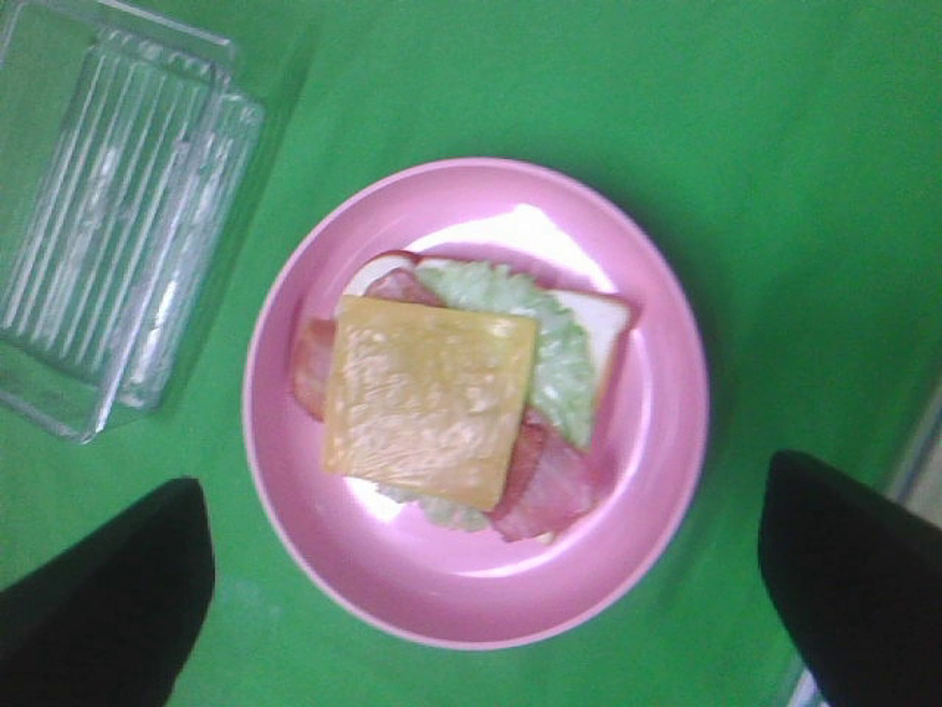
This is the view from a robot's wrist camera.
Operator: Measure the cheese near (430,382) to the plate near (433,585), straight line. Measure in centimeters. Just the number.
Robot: 9.7
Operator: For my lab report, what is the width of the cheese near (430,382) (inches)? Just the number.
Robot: 3.4
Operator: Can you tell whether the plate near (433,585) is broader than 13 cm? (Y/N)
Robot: Y
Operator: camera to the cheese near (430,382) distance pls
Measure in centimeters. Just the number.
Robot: 31.2
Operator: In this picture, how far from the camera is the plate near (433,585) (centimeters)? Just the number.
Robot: 33.6
